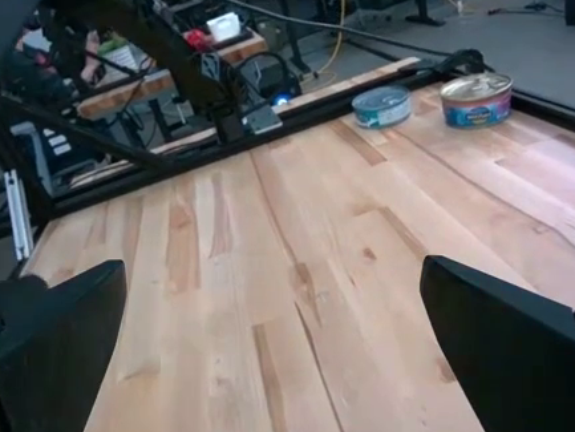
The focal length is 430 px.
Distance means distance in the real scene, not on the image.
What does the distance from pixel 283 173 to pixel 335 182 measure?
0.312 ft

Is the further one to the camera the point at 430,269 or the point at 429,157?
the point at 429,157

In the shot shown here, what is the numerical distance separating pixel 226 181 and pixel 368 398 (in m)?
0.428

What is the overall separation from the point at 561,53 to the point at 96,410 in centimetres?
341.6

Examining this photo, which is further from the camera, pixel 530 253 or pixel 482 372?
pixel 530 253

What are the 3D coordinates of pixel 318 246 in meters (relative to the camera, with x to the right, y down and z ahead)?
(0.031, 0.032, 0.466)

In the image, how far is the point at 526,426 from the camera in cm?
8.1

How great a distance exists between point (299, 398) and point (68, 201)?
59.9cm

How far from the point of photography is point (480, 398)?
92 millimetres

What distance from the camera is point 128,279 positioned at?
50.5cm

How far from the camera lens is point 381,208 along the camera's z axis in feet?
1.612

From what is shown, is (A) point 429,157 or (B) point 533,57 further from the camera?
(B) point 533,57

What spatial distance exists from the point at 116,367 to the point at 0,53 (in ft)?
0.942

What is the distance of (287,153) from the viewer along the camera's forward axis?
68.8cm

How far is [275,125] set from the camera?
0.744 meters

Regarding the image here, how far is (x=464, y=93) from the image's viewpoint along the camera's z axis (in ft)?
1.930

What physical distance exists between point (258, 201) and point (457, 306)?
492 mm

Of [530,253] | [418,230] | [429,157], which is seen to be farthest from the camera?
[429,157]

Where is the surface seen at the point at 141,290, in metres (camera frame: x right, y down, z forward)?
(-0.166, 0.084, 0.480)

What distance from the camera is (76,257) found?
589 mm

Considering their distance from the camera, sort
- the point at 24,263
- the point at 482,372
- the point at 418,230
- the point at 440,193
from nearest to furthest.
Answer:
the point at 482,372, the point at 418,230, the point at 440,193, the point at 24,263

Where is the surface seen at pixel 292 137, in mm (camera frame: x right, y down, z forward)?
(7, -132, 736)

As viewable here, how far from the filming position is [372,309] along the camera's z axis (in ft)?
1.223
